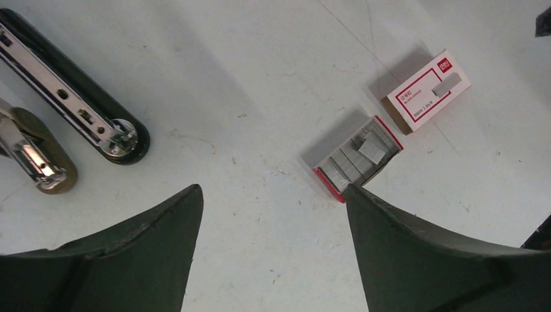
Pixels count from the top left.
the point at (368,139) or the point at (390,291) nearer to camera point at (390,291)
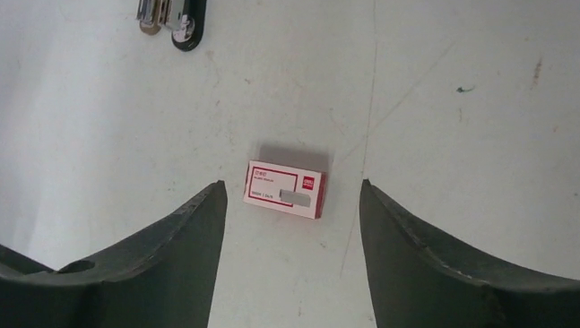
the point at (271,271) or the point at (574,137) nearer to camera point at (574,137)
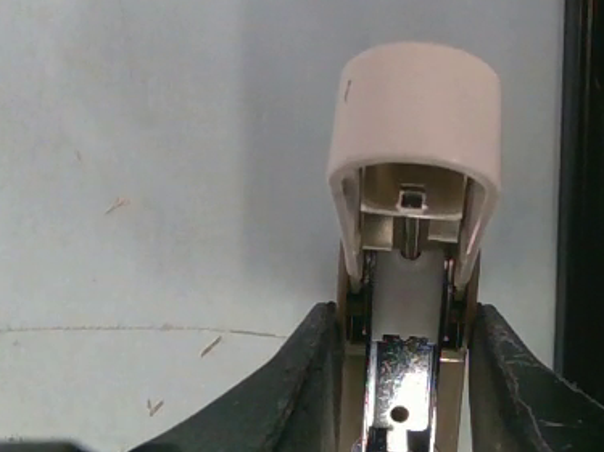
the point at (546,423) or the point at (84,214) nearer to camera point at (546,423)
